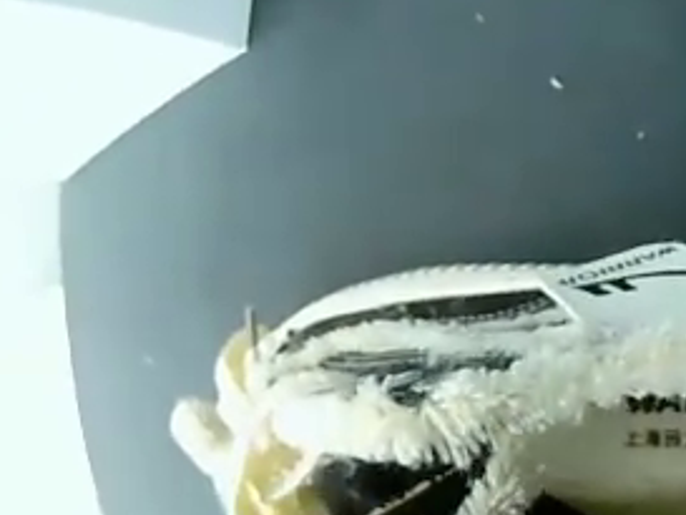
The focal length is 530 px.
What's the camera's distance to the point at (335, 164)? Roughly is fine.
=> 0.22 m.
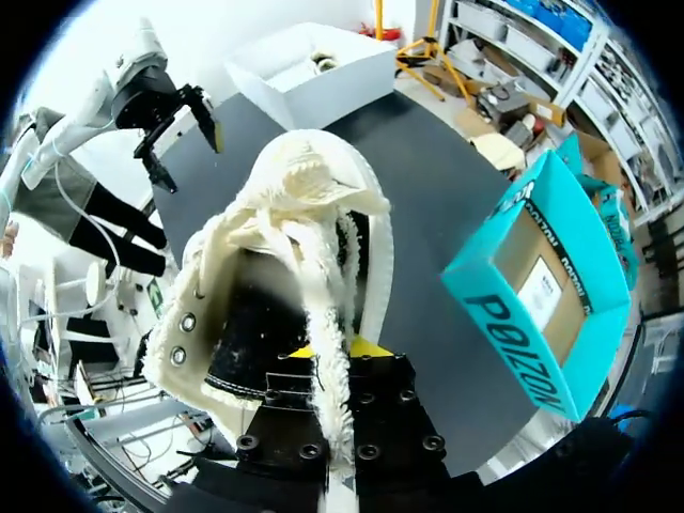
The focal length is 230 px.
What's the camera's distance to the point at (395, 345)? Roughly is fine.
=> 0.33 m.
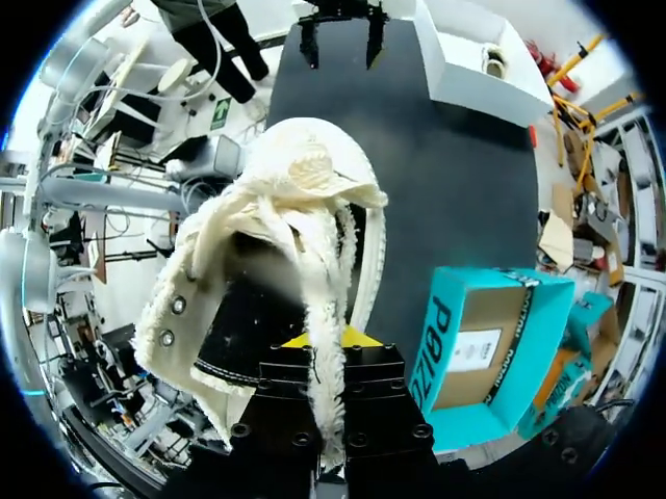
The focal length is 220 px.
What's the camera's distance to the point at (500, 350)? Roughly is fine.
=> 0.39 m.
